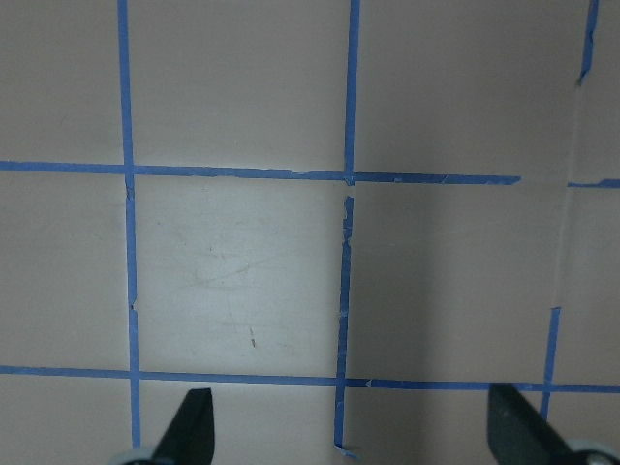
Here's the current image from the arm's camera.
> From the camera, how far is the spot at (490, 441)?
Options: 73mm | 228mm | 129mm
129mm
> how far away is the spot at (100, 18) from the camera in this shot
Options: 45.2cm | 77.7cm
45.2cm
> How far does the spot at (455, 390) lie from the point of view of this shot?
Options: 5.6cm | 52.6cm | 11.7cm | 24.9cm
52.6cm
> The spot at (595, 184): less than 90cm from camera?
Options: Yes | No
Yes
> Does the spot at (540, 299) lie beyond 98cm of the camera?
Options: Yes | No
No
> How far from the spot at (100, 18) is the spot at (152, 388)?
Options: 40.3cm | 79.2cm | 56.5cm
40.3cm
